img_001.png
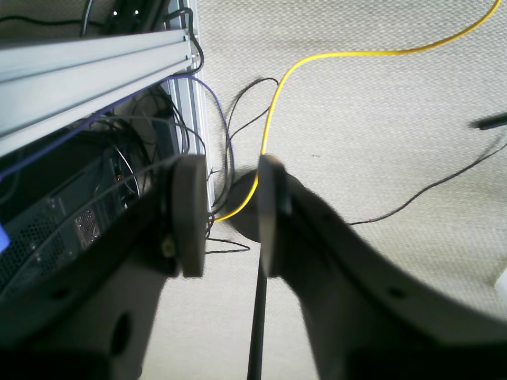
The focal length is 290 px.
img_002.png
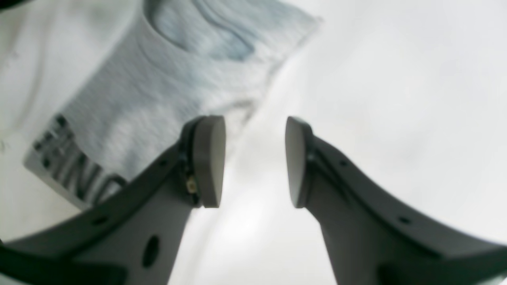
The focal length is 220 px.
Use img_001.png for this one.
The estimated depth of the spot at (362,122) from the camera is 49.2 centimeters.
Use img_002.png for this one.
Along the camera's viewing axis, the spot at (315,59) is 22.7 centimeters out.
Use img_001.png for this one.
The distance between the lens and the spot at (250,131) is 52.1 centimeters.
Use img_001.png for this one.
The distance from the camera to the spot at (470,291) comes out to 64.3 centimeters.
